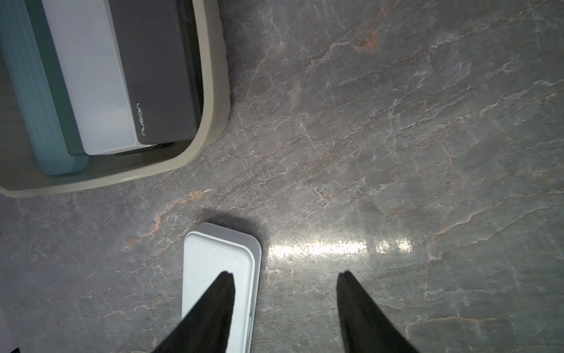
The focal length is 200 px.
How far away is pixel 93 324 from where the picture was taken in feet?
1.13

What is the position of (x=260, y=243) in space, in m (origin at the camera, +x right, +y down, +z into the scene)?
(-0.026, 0.079, 0.236)

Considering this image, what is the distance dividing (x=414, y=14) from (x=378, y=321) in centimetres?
20.9

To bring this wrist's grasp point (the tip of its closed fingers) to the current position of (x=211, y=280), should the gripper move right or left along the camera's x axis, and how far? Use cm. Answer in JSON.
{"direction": "left", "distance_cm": 8.2}

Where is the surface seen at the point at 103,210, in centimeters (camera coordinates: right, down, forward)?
(-26.2, 5.2, 28.8)

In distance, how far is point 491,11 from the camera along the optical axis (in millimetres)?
152

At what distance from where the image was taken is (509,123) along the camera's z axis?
0.16m

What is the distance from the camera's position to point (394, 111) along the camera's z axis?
17.9cm

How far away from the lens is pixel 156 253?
10.96 inches

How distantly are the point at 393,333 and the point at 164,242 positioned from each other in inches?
11.45

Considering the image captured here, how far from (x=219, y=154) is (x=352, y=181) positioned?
0.15 m

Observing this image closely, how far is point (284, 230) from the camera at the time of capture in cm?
22.5

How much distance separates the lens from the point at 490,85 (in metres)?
0.16

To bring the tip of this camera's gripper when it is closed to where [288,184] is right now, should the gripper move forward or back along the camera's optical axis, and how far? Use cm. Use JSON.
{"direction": "forward", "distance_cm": 11.9}

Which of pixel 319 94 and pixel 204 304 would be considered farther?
pixel 319 94

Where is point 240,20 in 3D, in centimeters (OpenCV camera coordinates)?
(-4.2, -14.1, 19.7)

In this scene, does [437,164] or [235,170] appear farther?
[235,170]

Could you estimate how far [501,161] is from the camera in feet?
0.55

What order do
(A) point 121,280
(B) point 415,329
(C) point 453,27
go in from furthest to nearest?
(A) point 121,280 → (B) point 415,329 → (C) point 453,27

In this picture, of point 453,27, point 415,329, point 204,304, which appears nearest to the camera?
point 204,304

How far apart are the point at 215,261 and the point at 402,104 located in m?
0.24

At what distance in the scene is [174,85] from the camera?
0.541 feet

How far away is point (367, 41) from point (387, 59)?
23 mm

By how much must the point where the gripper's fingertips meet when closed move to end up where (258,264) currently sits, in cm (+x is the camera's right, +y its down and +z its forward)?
(-2.9, 4.7, 12.9)

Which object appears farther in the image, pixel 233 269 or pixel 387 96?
pixel 233 269

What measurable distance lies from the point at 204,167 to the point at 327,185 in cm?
14.5

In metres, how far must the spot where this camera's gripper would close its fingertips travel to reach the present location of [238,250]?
0.13
